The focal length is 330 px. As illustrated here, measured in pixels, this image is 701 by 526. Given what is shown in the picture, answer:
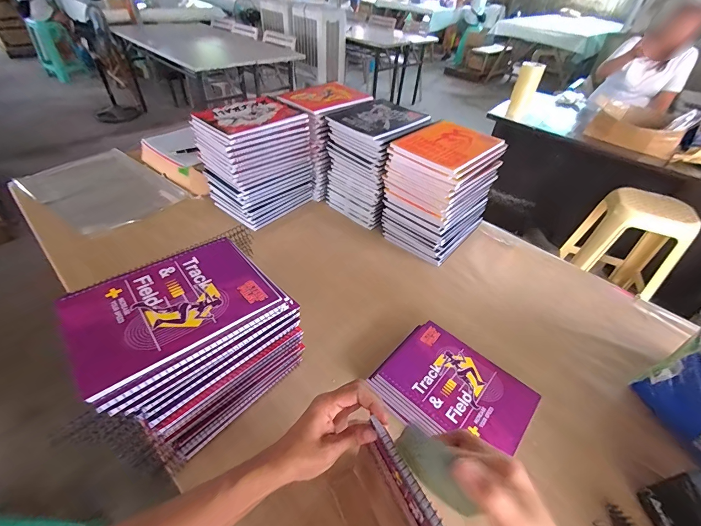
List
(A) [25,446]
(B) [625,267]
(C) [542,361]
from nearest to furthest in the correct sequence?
(C) [542,361]
(A) [25,446]
(B) [625,267]

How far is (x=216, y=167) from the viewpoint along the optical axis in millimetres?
755

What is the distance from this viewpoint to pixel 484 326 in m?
0.648

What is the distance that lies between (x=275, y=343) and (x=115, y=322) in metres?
0.186

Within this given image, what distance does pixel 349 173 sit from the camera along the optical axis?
0.830m

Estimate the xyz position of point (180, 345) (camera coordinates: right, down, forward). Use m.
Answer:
(-0.179, 0.087, 0.347)

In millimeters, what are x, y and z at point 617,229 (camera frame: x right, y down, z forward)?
(1393, -177, 1721)

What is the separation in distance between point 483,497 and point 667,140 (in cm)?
228.7

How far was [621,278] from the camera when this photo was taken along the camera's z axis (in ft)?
7.235

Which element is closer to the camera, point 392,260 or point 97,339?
point 97,339

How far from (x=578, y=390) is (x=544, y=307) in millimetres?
178

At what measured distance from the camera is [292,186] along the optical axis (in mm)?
868

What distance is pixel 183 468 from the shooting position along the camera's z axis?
1.412 feet

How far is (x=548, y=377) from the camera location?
0.566 meters

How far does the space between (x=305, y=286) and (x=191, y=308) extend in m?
0.324

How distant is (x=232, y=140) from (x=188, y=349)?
18.71 inches

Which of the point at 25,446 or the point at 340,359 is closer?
the point at 340,359

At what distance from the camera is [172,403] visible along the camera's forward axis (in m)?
0.363

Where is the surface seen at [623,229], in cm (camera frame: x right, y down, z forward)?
(140.9, -17.5, 170.6)

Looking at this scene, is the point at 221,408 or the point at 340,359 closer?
the point at 221,408

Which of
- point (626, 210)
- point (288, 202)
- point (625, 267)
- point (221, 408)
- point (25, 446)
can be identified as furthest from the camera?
point (625, 267)

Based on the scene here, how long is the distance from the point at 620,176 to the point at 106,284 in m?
2.706

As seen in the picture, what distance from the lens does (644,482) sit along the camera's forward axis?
1.459ft
